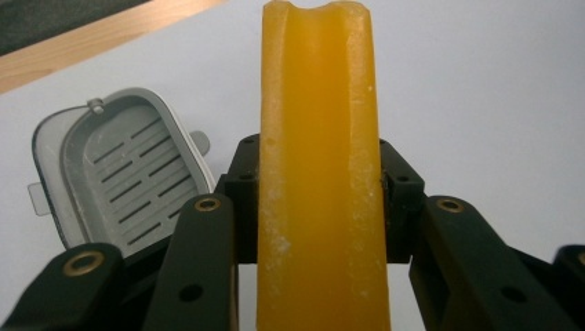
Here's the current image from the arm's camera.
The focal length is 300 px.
pixel of the grey dish ... (x=120, y=179)
camera range to the spot at pixel (x=224, y=71) ... 0.274 metres
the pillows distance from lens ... not in the image
the spot at pixel (x=15, y=148) observed depth ... 0.234 metres
